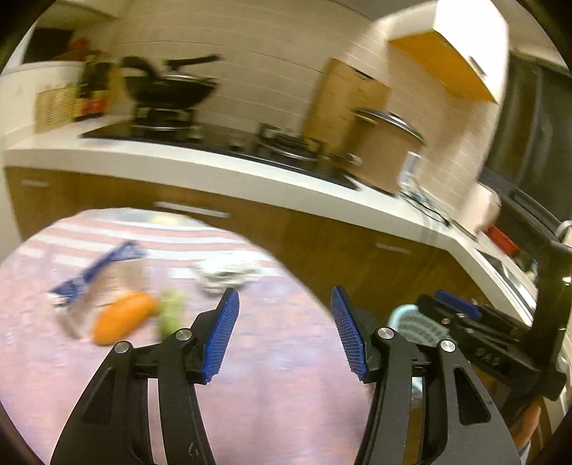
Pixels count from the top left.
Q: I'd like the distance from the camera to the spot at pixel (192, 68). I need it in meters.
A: 0.640 m.
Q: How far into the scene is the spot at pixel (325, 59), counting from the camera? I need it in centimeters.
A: 69.8 cm.
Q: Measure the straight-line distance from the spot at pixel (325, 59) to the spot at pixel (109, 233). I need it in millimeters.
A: 974 mm.
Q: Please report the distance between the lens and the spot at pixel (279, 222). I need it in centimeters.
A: 45.2 cm.
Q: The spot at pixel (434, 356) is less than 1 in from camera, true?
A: No.
